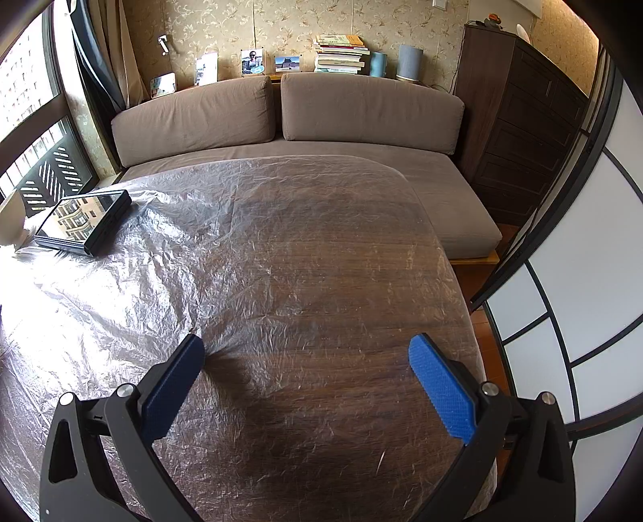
the point at (x=272, y=289) depth: 13.2 cm
closest to lens, the point at (x=349, y=180) or the point at (x=314, y=352): The point at (x=314, y=352)
measured distance the point at (x=272, y=289) to the point at (x=240, y=376): 4.9 cm
the point at (x=148, y=185)-to-point at (x=305, y=135) depth gap: 87.3 cm
depth at the point at (x=240, y=376): 10.5 cm
the point at (x=252, y=349) observed depth: 11.3 cm
